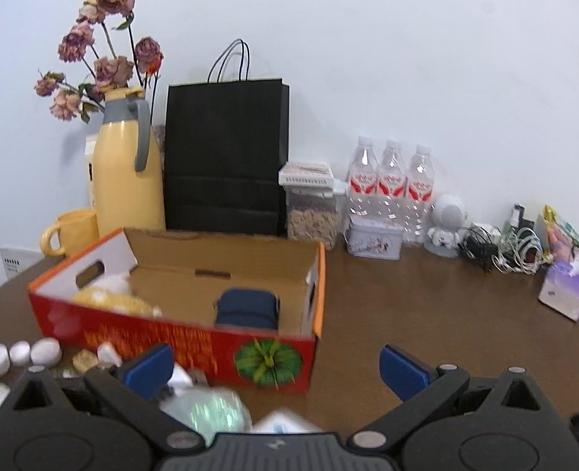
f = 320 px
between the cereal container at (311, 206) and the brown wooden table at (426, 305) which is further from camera The cereal container is farther.
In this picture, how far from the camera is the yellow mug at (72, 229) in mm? That's 514 millimeters.
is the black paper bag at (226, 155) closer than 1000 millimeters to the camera yep
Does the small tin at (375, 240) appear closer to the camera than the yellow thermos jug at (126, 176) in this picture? nope
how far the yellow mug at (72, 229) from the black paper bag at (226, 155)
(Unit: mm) Around 342 millimeters, point to point.
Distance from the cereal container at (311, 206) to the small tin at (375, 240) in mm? Around 139 millimeters, point to point.
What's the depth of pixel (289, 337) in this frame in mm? Close to 242 millimeters.
